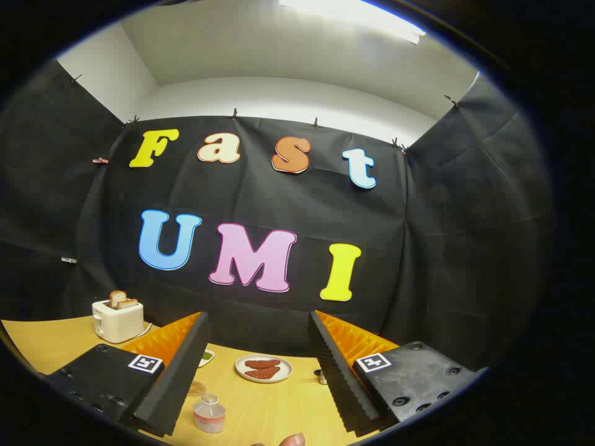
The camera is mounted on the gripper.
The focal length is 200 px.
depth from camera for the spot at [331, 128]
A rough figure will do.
roughly 1137 millimeters
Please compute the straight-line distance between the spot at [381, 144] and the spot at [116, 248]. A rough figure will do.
roughly 1692 millimeters
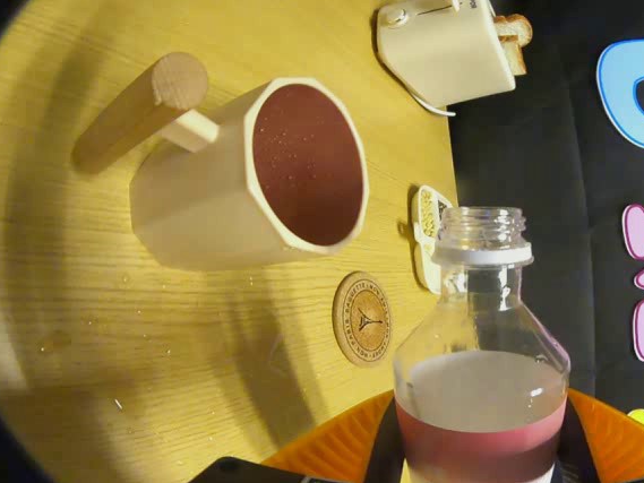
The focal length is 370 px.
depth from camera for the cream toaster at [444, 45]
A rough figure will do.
roughly 380 millimeters
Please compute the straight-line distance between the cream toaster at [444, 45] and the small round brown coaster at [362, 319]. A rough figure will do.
roughly 369 millimeters
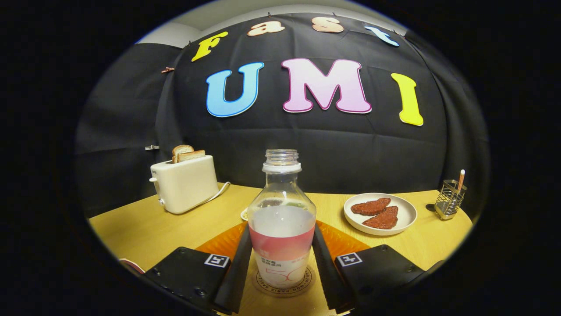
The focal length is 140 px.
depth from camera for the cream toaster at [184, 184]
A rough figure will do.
roughly 320 millimeters
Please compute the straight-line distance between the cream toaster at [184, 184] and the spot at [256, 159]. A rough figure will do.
roughly 310 millimeters
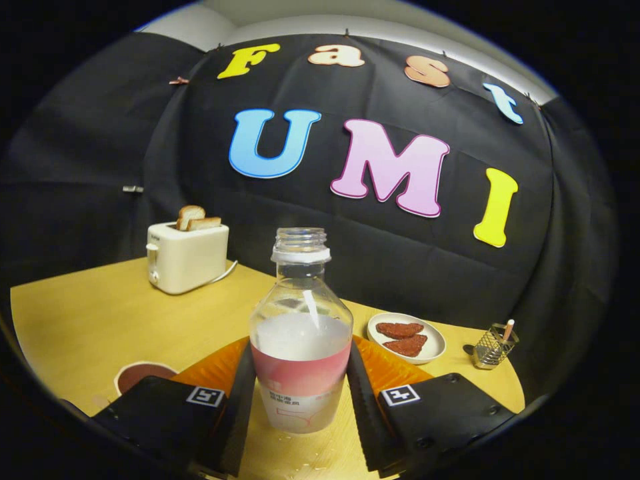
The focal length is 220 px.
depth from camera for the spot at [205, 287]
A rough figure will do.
roughly 468 millimeters
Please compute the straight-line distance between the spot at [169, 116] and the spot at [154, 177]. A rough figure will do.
roughly 380 millimeters
